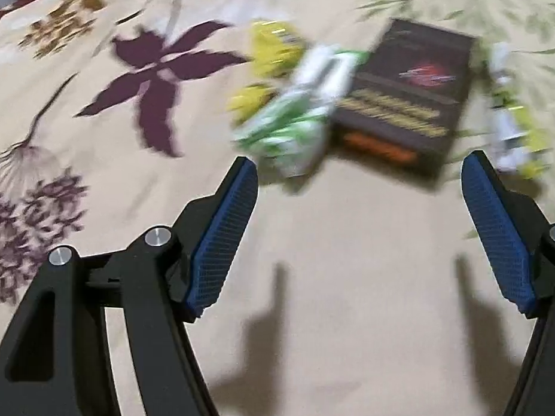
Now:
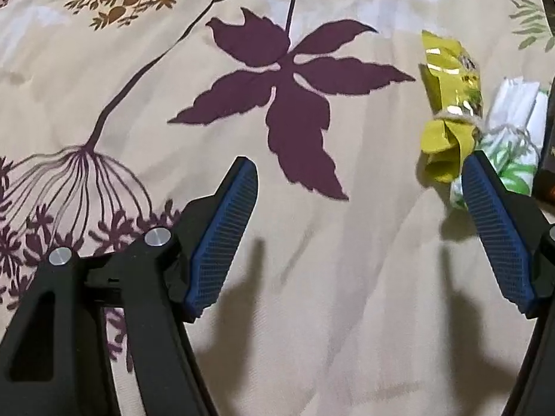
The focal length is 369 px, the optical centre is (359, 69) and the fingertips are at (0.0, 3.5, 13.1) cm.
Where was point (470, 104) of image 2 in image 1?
[280, 71]
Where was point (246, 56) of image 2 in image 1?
[135, 61]
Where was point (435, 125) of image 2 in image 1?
[239, 92]
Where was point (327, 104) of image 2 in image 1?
[178, 88]
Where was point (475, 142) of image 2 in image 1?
[267, 101]
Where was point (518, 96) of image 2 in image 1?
[313, 58]
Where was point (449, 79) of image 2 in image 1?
[265, 54]
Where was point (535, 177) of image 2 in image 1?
[325, 126]
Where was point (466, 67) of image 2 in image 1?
[288, 42]
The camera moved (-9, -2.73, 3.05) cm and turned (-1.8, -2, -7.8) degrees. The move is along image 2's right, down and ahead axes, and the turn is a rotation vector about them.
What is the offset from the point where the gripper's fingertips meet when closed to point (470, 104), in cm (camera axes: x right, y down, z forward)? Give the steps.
Same point in image 1: (280, 71)
Lens distortion: small
Corrected for the turn = (280, 71) rotated by (1.8, 2, 7.8) degrees = (295, 50)
Shift in x = 295 - 470 = -175 px
Pixels from centre = 295 - 359 = -64 px
Depth = (focal length · move right - pixels from centre · move ahead) / shift = (369 · (-9) - (-64) · 3.05) / (-175) = (-3321 - (-195.2)) / (-175) = -3125.8 / (-175) = 17.9 cm
Right of the camera ≈ 5.6 cm
Down from the camera ≈ 1.7 cm
Offset = (right, down, depth) - fingertips = (5.6, 1.7, 17.9) - (0.0, 3.5, 13.1) = (5.6, -1.8, 4.8) cm
Between the fingers? no
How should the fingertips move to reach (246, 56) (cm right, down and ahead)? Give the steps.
Same point in image 1: (135, 61)
Lens distortion: too large to triangulate
Depth by eye ≈ 20.9 cm
Right of the camera ≈ -6.6 cm
Down from the camera ≈ -0.8 cm
Offset = (right, down, depth) - fingertips = (-6.6, -0.8, 20.9) - (0.0, 3.5, 13.1) = (-6.6, -4.3, 7.8) cm
Between the fingers? no
